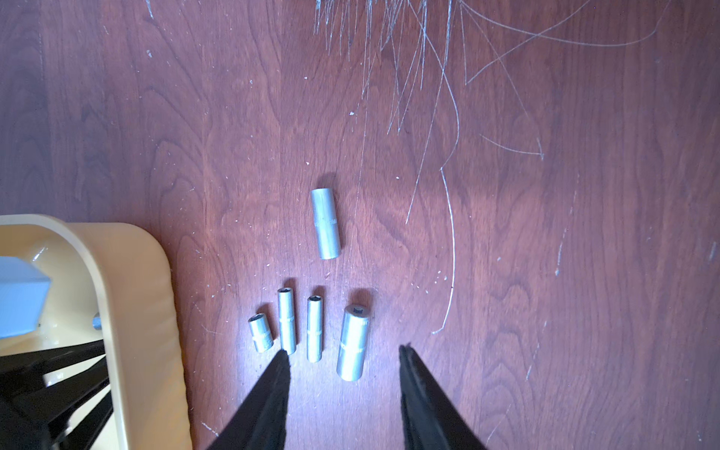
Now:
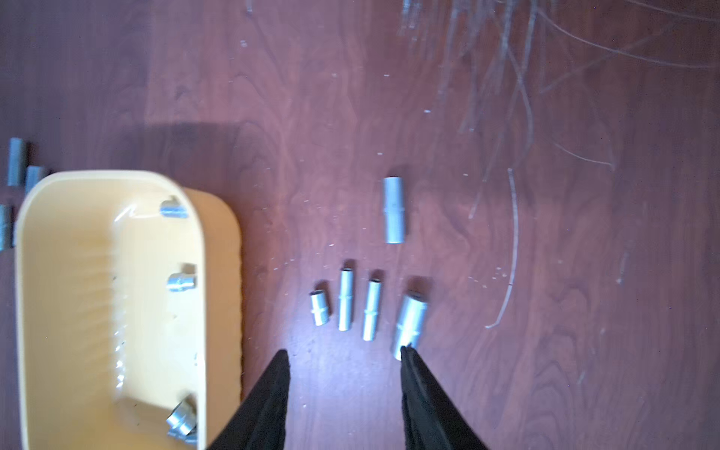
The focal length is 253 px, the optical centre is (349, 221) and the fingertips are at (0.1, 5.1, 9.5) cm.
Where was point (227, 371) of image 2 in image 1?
[165, 412]
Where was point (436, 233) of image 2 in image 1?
[373, 241]
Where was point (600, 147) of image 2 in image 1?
[528, 137]
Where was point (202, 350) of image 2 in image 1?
[119, 395]
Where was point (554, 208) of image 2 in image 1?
[488, 204]
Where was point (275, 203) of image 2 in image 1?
[203, 226]
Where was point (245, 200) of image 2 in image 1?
[171, 226]
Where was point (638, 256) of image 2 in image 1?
[573, 245]
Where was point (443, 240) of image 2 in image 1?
[381, 249]
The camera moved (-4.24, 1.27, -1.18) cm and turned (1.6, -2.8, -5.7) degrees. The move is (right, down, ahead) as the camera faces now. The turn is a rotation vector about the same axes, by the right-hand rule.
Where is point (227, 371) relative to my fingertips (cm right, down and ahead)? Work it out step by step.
In image 1: (165, 412)
Lens distortion: small
Corrected for the turn = (165, 412) rotated by (-1.6, 2.8, 5.7) degrees = (162, 398)
Parallax in x = 162 − 227 = -65 px
Pixels from centre = 162 − 349 = -187 px
Depth = (focal length × move right − pixels from centre × move ahead) ÷ parallax = (253 × (-4.24) − (-187) × (-1.18)) ÷ (-65) = (-1072.72 − 220.66) ÷ (-65) = -1293.38 ÷ (-65) = 19.9 cm
Right of the camera ≈ -9.6 cm
Down from the camera ≈ 11.0 cm
From the fingertips = (right, down, depth) − fingertips = (-9.6, 11.0, 19.9) − (0.1, 5.1, 9.5) = (-9.7, 5.9, 10.4) cm
Between the fingers? no
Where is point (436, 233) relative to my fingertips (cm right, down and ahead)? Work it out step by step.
In image 1: (373, 241)
Lens distortion: small
Corrected for the turn = (373, 241) rotated by (-1.6, 2.8, 5.7) degrees = (383, 251)
Parallax in x = 383 − 436 = -53 px
Pixels from centre = 383 − 349 = 34 px
Depth = (focal length × move right − pixels from centre × move ahead) ÷ parallax = (253 × (-4.24) − 34 × (-1.18)) ÷ (-53) = (-1072.72 − (-40.12)) ÷ (-53) = -1032.6 ÷ (-53) = 19.5 cm
Right of the camera = (x − centre x) × depth ÷ focal length = (436 − 349) × 19.5 ÷ 253 = 6.7 cm
Down from the camera = (y − centre y) × depth ÷ focal length = (233 − 221) × 19.5 ÷ 253 = 0.9 cm
From the fingertips = (right, down, depth) − fingertips = (6.7, 0.9, 19.5) − (0.1, 5.1, 9.5) = (6.6, -4.2, 10.0) cm
Between the fingers? no
